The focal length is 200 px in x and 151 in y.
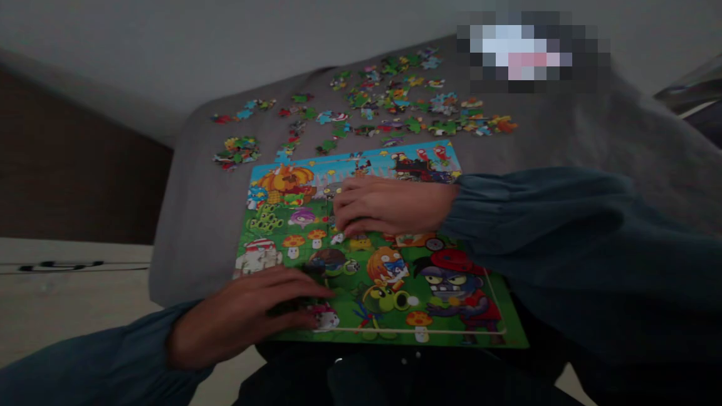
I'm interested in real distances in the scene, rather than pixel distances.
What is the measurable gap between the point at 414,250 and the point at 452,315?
83mm

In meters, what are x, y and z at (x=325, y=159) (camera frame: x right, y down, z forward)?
(-0.055, -0.088, 0.305)

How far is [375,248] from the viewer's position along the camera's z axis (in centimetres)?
23.1

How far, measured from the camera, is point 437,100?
31.1 cm

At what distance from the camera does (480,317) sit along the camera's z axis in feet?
0.62

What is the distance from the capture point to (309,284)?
188 millimetres

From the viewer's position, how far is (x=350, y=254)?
9.21 inches

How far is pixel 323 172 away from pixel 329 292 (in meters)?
0.20

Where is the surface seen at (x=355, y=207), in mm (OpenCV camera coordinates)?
(-5, 6, 180)

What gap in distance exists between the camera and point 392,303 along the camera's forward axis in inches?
8.04

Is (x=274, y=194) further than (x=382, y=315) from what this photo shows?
Yes

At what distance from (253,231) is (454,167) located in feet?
0.94

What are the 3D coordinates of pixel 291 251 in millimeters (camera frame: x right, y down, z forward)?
(-86, 81, 244)

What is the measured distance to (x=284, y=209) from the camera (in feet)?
0.90

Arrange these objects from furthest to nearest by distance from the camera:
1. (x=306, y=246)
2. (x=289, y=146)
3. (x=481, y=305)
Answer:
(x=289, y=146)
(x=306, y=246)
(x=481, y=305)

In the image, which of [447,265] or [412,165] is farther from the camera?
[412,165]

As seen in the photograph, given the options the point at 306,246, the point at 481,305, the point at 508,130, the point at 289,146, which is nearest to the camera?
the point at 481,305

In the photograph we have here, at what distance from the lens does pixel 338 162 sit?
29.8cm

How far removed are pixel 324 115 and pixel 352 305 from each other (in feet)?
1.22

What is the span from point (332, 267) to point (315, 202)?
113 mm

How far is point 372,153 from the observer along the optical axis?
294 mm

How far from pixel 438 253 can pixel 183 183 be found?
41.7 centimetres

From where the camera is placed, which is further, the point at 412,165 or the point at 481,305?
the point at 412,165
